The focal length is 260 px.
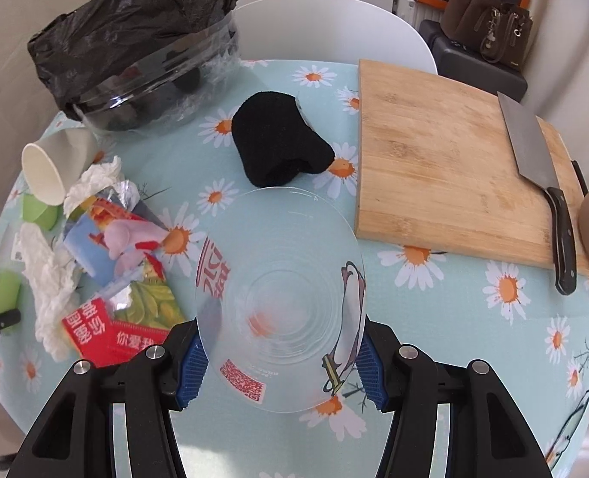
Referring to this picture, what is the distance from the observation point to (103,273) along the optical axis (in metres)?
0.18

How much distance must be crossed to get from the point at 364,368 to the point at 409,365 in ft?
0.08

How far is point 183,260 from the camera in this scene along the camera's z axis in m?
0.20

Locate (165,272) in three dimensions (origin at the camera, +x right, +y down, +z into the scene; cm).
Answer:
(-10.7, 2.8, 20.1)

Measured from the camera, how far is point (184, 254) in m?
0.21

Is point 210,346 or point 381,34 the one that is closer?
point 210,346

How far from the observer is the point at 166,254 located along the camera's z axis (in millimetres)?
207

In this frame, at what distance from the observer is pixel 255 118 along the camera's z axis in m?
0.20

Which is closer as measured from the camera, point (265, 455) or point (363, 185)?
point (265, 455)

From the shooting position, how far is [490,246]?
0.18 m

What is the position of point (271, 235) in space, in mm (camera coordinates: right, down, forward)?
(-8, -1, 99)

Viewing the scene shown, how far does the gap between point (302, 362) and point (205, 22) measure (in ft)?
0.88

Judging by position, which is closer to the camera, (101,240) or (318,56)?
(101,240)

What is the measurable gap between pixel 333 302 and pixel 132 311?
167 mm

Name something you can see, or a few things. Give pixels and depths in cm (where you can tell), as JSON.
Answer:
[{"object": "wooden cutting board", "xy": [442, 156], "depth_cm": 21.4}, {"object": "cleaver", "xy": [536, 173]}, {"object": "black bag", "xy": [137, 36], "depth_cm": 13.0}, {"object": "clear plastic lid", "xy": [283, 298]}]

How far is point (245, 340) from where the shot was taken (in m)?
0.09

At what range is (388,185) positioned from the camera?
0.668 feet

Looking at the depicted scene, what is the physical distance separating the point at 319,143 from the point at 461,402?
18.6cm
